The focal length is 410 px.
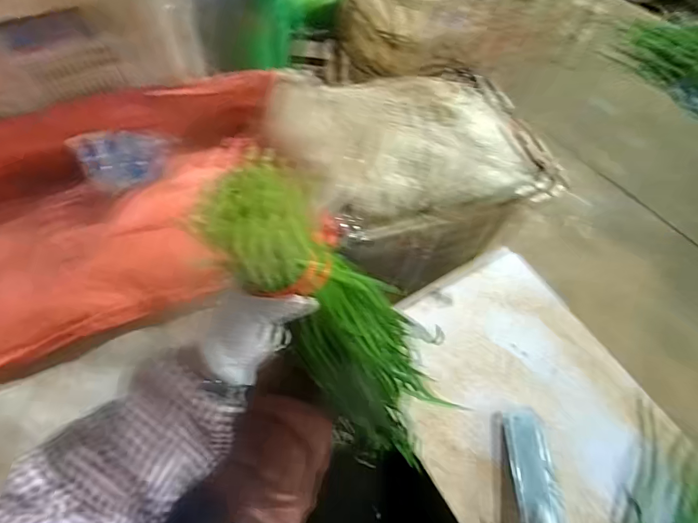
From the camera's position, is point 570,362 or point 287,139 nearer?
point 570,362

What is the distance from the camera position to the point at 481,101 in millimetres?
964

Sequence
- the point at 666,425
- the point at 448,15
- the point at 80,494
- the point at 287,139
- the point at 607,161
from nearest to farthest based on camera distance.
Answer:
the point at 80,494 → the point at 666,425 → the point at 287,139 → the point at 448,15 → the point at 607,161

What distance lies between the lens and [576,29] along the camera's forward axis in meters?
1.10

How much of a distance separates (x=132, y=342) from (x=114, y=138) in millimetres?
350

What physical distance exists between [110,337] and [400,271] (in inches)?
23.99

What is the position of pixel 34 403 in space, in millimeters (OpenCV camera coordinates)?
(-467, 210, 603)

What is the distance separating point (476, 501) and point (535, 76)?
1.16 metres

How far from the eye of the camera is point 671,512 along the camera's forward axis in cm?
60.9

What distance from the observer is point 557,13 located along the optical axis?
3.466ft

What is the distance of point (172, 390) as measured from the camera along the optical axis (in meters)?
0.36

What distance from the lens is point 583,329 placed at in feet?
2.44

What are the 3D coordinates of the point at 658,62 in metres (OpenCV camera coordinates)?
(1.179, -0.756, 1.550)

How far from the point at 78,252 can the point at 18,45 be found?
13.17 inches

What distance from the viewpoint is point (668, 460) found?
25.54 inches

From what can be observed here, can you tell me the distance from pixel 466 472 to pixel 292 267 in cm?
51.7

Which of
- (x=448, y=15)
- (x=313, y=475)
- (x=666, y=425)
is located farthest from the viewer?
(x=448, y=15)

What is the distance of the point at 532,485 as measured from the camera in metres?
0.61

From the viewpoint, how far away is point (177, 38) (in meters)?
0.73

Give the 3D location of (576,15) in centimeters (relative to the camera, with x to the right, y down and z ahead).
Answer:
(59.0, -63.6, 105.6)

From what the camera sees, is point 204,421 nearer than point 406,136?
Yes

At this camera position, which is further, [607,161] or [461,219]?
[607,161]

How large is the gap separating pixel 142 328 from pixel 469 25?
1.06 m
